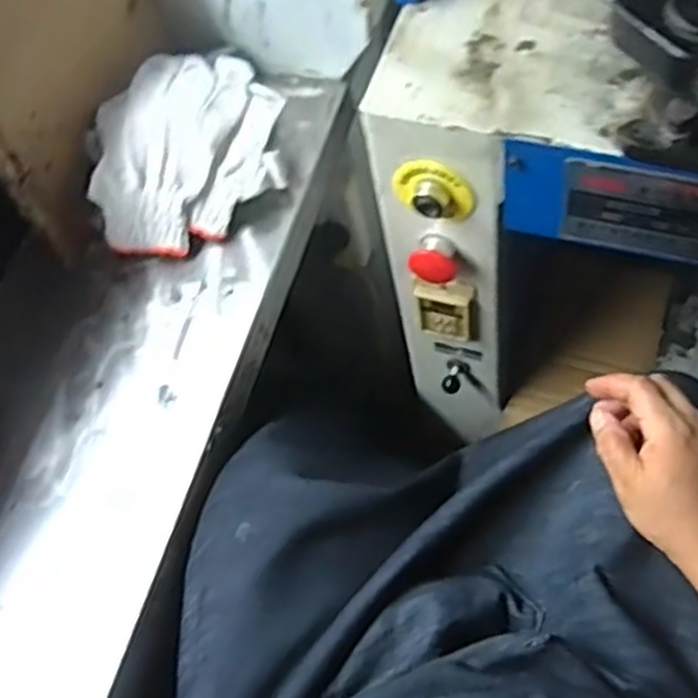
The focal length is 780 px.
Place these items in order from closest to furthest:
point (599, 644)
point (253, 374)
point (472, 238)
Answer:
1. point (599, 644)
2. point (472, 238)
3. point (253, 374)

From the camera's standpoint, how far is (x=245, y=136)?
737 mm

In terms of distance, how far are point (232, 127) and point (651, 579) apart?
1.692 feet

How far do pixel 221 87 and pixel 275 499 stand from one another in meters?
0.372

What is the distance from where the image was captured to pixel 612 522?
0.502m

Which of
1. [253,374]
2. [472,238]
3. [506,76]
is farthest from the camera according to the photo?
[253,374]

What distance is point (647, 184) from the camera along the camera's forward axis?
508 millimetres

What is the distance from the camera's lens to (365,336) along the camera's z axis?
3.259 ft

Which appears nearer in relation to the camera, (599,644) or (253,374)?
(599,644)

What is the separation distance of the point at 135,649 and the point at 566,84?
492 mm

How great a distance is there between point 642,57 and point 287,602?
1.356 ft

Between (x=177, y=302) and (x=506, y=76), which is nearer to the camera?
(x=506, y=76)

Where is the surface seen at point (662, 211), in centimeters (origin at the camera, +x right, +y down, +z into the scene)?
(21.7, -9.5, 52.3)

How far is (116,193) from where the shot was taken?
711 mm

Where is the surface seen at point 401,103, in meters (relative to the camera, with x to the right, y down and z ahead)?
(0.040, -0.161, 0.548)

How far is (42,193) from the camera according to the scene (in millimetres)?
709

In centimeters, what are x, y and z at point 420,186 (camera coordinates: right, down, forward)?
(5.6, -11.5, 58.4)

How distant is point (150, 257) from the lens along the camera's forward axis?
0.730 meters

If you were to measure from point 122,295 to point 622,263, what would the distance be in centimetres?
50.9

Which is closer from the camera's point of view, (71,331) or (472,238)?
(472,238)

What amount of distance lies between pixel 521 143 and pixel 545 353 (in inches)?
14.83

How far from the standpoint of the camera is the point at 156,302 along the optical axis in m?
0.718

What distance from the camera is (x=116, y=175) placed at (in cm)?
71.2
